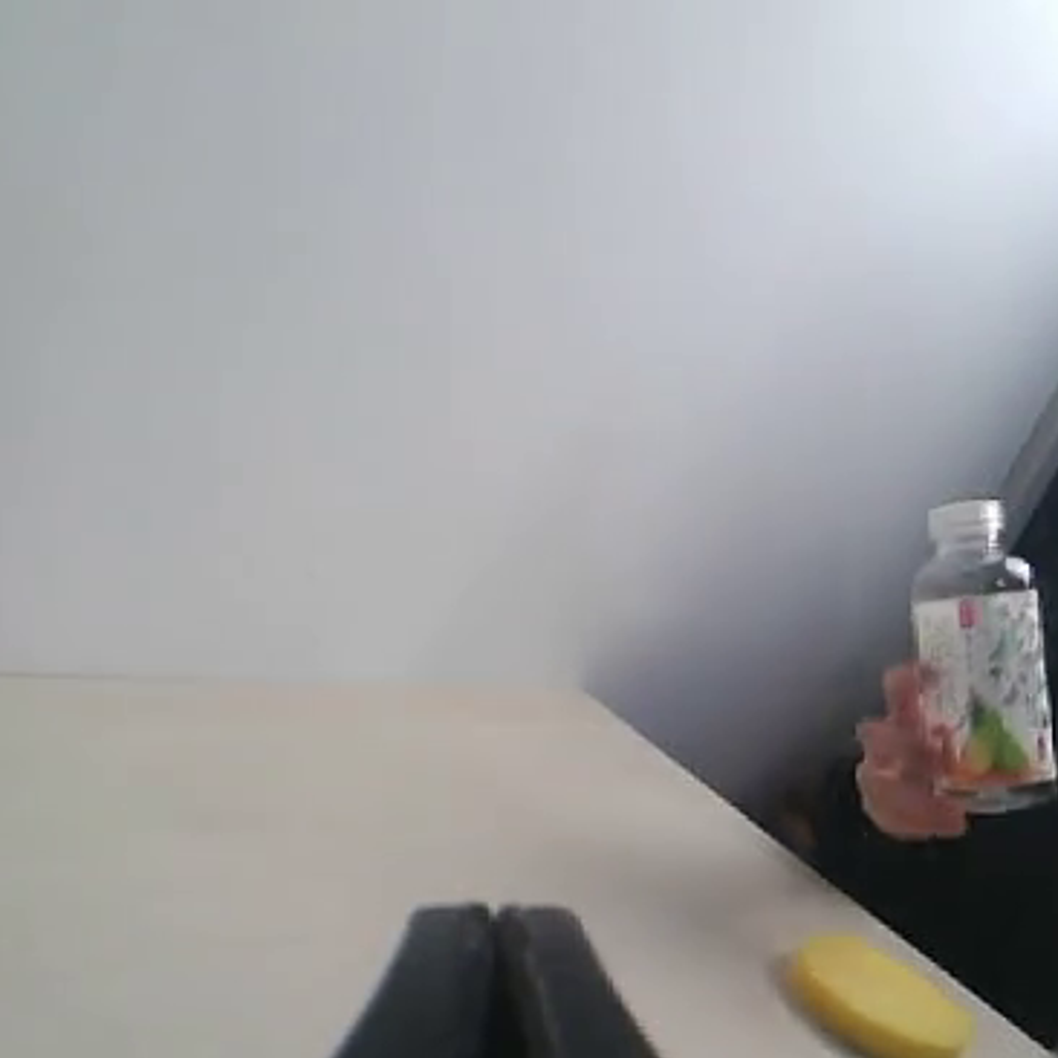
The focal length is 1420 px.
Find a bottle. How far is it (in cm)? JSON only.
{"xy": [981, 677], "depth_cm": 74.6}
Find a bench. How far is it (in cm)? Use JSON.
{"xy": [7, 894], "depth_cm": 60.8}
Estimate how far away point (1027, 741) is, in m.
0.747
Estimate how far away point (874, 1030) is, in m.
0.785
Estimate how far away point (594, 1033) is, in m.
0.093
